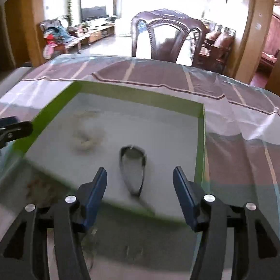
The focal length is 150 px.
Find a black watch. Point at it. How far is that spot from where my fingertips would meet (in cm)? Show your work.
Where the fingertips would meet: at (142, 174), depth ≈ 12.9 cm
Black watch: at (133, 169), depth ≈ 24.0 cm
Ahead = object depth − fingertip depth = 24.0 − 12.9 = 11.1 cm
Right of the fingertips ≈ -1.4 cm
Down from the fingertips ≈ 2.2 cm
Distance = √(ahead² + right² + down²) = √(11.1² + (-1.4)² + 2.2²) = 11.4 cm
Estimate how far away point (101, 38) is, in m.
3.56
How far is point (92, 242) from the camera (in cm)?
16.1
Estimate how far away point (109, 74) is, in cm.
45.3
